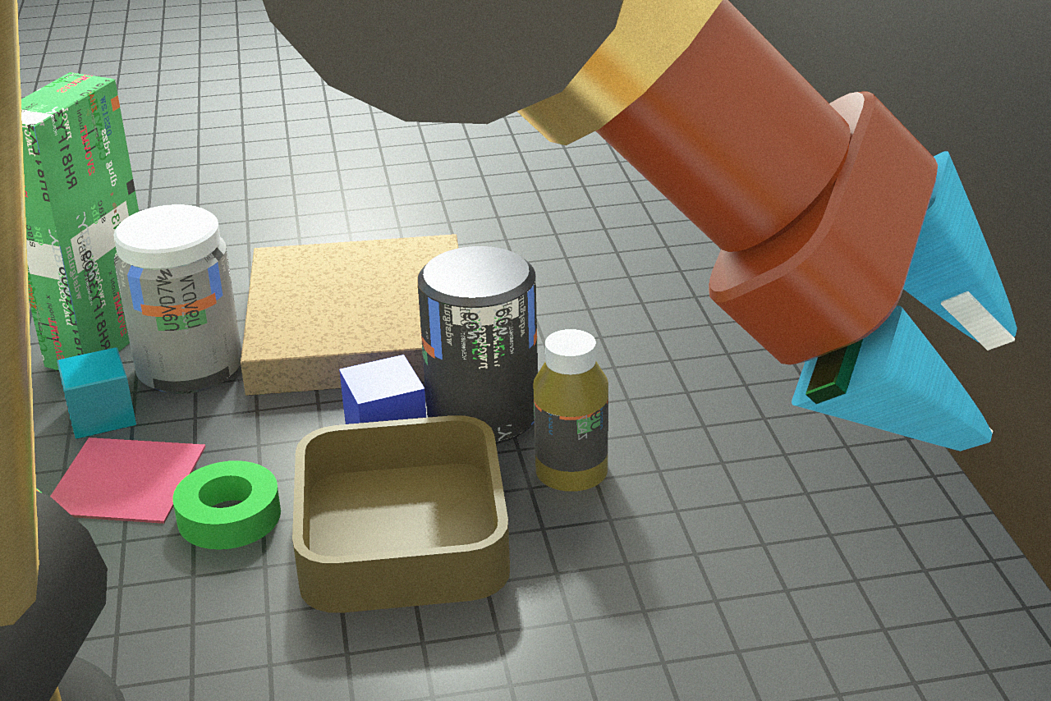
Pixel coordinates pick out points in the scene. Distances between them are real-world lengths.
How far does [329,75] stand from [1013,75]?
0.699 meters

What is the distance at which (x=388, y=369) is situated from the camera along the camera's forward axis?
950 millimetres

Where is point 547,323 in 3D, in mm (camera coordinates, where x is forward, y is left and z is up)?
(1079, -16, 19)

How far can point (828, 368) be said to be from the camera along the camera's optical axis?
1.508 ft

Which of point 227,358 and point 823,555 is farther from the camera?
point 227,358

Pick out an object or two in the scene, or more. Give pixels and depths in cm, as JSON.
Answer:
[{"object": "jar", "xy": [177, 299], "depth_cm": 96.6}, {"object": "cube", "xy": [96, 392], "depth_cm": 95.7}]

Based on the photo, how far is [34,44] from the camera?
1.604 meters

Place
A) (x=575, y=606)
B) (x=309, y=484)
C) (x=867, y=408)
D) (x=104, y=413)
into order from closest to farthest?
1. (x=867, y=408)
2. (x=575, y=606)
3. (x=309, y=484)
4. (x=104, y=413)

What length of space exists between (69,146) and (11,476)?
0.428 metres

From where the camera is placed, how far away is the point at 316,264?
110.6 centimetres

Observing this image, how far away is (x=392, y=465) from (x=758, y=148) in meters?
0.526

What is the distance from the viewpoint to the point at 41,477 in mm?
934

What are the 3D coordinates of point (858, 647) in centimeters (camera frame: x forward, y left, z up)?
(78.7, -17.7, -15.8)

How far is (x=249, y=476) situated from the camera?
89.8 centimetres

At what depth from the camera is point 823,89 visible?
133.4 cm

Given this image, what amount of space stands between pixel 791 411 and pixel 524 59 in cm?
61.6

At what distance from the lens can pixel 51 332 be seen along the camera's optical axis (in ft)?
3.356

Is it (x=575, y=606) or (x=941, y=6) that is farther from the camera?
(x=941, y=6)
